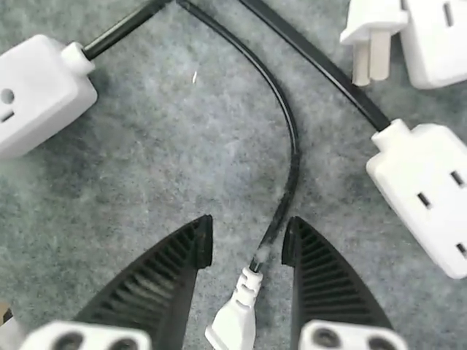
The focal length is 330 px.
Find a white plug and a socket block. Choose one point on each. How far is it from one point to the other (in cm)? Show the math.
White plug: pixel (235, 324), depth ~ 14.2 cm
Socket block: pixel (36, 95), depth ~ 12.1 cm
Offset across the image ~ 11.8 cm
Depth offset = 14.2 - 12.1 = 2.1 cm
Straight-line distance = sqrt(offset across the image**2 + depth offset**2) = sqrt(11.8**2 + 2.1**2) = 12.0 cm
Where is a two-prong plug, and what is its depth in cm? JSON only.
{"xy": [368, 40], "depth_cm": 10.7}
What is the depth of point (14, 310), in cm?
16.9
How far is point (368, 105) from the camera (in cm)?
11.9
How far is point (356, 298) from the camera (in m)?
0.089
